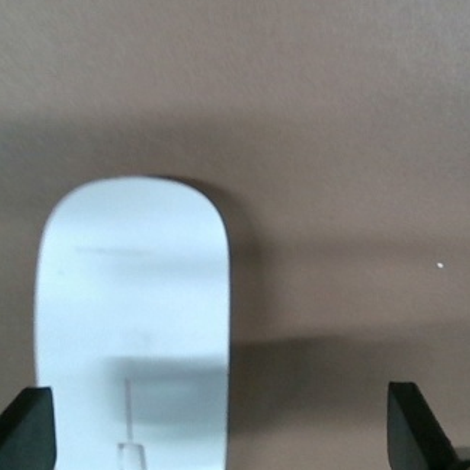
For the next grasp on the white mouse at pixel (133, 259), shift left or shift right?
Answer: Left
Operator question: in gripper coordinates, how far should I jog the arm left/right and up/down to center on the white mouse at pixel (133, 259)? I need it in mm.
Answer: 27 millimetres to the left, 39 millimetres up
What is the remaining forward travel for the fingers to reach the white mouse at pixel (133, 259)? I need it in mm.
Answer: About 7 millimetres
